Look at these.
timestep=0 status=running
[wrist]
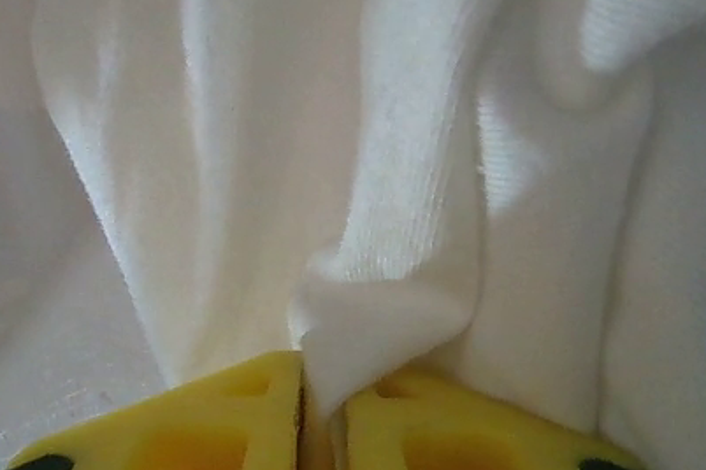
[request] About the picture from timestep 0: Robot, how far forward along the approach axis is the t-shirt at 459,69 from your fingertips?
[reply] Roughly 0.007 meters
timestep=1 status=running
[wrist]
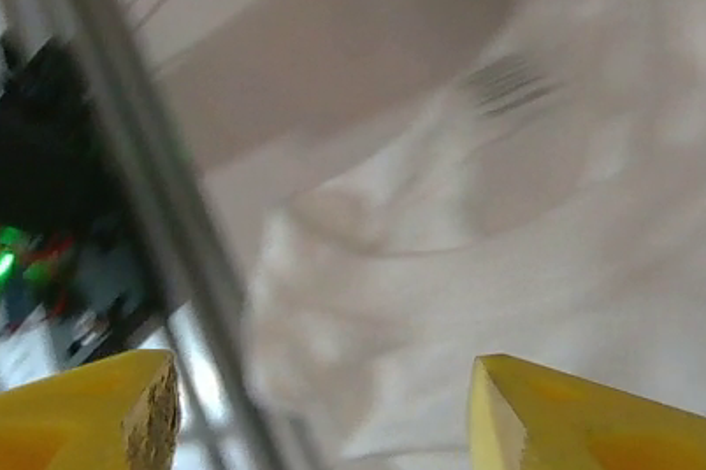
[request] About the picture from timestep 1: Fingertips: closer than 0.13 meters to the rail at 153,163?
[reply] No
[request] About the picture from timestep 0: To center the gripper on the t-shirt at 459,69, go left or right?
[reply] Right
